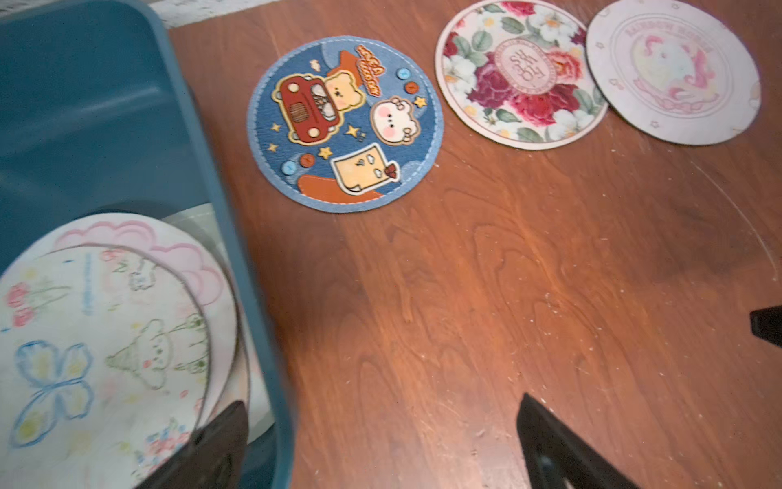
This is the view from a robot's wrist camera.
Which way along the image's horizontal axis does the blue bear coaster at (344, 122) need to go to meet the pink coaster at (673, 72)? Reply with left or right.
Right

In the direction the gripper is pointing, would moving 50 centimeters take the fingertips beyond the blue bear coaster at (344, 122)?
Yep

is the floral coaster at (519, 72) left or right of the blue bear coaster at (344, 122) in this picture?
Right

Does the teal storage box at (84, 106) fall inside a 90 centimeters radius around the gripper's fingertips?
Yep

